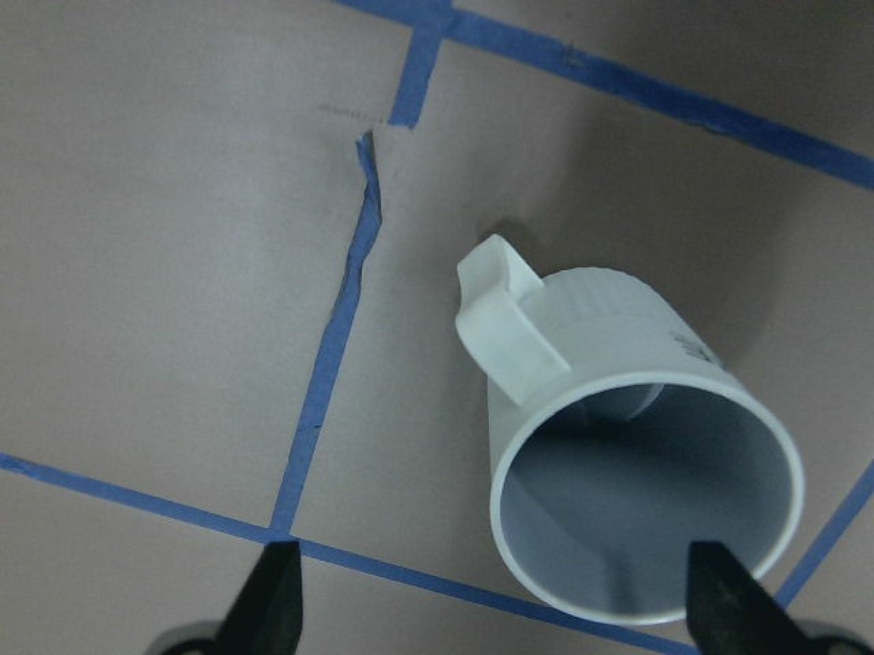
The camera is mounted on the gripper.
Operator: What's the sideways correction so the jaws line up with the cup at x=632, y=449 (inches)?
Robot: Right 2.2 inches
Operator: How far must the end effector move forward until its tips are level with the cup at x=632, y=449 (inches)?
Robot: 2.5 inches
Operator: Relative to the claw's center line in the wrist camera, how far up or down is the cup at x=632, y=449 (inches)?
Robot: Up 0.3 inches
